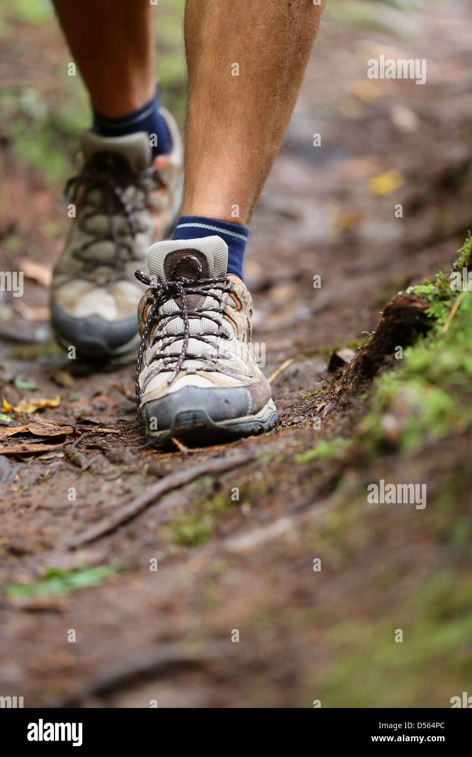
How far is the blue sock at (138, 124) from me, looking through this camera (cm)?

111.7 cm.

Please compare the twig at (157, 493) and the striped sock cuff at (218, 229) and say which is nearer to the camera.

Pretty sure it's the twig.

Has the boot sole at (211, 428) got more than 40 cm of space between it and the camera? Yes or no?

Yes

Give me the depth of pixel (60, 574). Measure in cm.

I'd estimate 63.1 cm.

What depth does the camera see pixel (467, 414) at (cm)?

60.1 cm from the camera.

